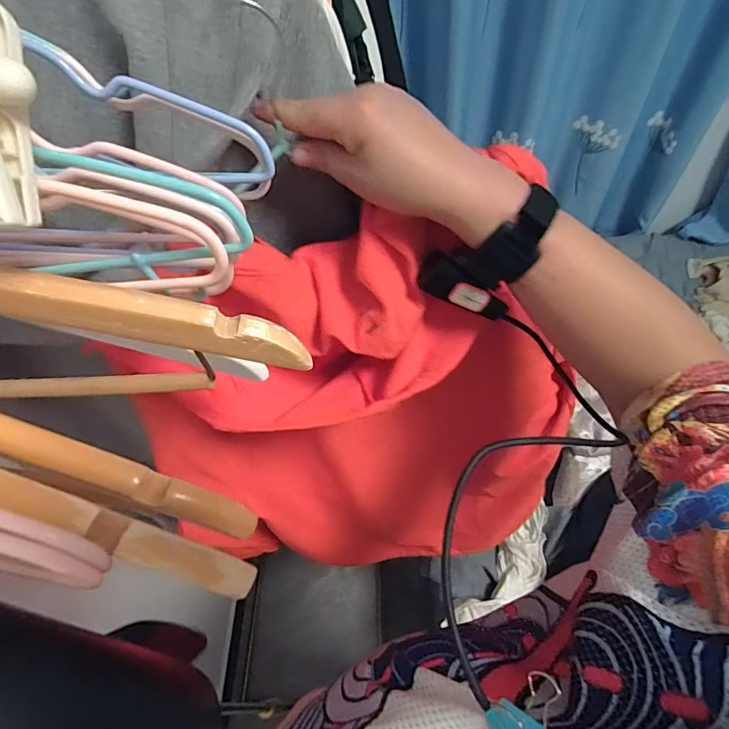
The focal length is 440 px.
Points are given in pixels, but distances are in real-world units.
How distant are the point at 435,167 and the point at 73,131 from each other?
0.831 ft

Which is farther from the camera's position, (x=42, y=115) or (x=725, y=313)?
(x=725, y=313)

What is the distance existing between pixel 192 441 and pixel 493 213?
1.039 feet

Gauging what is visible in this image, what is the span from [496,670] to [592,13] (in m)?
1.410

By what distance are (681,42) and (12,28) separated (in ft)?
5.147

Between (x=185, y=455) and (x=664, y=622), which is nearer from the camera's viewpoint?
(x=664, y=622)

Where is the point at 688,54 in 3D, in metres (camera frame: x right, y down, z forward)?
(0.869, -0.829, 1.157)

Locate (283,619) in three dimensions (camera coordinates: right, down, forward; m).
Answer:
(-0.259, 0.829, 1.447)

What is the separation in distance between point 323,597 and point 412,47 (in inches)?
63.70

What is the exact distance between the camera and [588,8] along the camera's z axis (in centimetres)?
106.8

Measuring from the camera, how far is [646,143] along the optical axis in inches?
53.54

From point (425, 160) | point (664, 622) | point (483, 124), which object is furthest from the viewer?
point (483, 124)

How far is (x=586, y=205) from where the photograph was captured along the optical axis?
1568 mm

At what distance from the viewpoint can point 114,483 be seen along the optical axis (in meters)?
0.169

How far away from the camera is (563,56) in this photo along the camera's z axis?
1.140 m

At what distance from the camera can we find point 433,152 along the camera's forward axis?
271 mm

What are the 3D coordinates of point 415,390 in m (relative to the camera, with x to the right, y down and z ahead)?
(0.042, 0.021, 0.362)

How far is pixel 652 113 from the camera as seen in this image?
1281mm

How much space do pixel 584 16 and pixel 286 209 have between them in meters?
1.180

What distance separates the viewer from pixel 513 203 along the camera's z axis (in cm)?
28.1

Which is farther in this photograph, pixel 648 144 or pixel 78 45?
pixel 648 144

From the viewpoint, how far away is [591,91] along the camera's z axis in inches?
47.72

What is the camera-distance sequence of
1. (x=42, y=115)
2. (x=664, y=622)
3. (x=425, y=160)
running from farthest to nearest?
(x=42, y=115)
(x=425, y=160)
(x=664, y=622)
